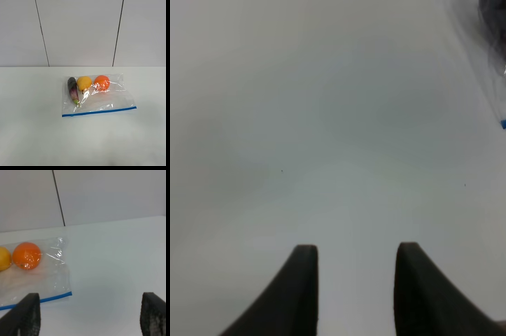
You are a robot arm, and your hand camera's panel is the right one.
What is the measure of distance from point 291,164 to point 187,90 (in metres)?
0.133

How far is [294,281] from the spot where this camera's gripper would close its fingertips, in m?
0.031

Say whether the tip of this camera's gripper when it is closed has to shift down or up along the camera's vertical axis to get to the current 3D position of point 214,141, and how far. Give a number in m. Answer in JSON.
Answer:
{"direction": "up", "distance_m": 0.056}

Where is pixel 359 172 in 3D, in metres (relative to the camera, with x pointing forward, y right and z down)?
(0.390, 0.020, 0.004)

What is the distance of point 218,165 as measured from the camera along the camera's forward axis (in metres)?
0.390

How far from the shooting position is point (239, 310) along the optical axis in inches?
13.27

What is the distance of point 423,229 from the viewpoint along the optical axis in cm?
36.6

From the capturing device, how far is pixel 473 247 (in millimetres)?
360

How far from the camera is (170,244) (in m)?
0.359

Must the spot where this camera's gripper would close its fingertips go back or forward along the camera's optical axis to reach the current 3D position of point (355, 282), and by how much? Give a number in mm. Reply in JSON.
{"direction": "forward", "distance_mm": 222}

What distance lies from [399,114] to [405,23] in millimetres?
133

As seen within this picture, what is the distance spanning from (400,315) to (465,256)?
25.9 cm

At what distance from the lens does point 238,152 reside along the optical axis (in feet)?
1.300

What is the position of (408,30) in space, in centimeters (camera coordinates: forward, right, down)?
(48.4, 8.0, -15.6)

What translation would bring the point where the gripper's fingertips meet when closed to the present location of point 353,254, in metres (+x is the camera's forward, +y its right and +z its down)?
(0.232, 0.007, 0.042)

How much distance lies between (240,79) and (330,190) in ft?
0.502

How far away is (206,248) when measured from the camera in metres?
0.355

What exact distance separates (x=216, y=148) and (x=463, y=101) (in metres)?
0.249

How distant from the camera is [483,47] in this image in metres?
0.476

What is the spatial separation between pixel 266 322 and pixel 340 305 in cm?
26.8

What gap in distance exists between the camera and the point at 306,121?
1.354 feet

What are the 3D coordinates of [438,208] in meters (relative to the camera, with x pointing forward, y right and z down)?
(0.376, 0.089, 0.036)
